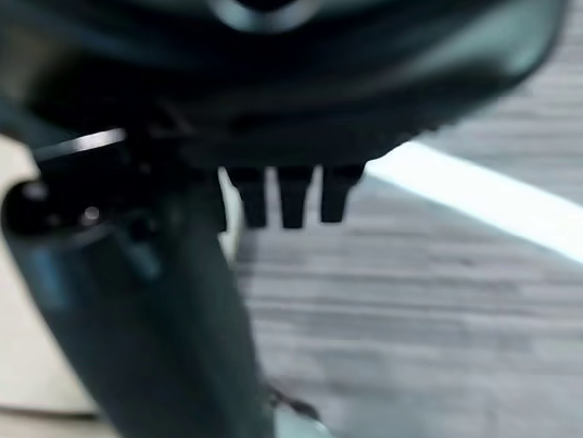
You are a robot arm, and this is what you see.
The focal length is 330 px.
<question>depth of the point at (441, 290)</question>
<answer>64.0 cm</answer>
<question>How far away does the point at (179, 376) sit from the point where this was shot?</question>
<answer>7.9 cm</answer>
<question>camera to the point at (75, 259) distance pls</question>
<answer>6.4 cm</answer>
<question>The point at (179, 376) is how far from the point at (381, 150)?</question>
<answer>7.1 cm</answer>
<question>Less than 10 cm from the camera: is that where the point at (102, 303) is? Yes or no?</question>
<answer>yes</answer>
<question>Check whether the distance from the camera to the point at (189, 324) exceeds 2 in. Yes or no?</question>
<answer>yes</answer>
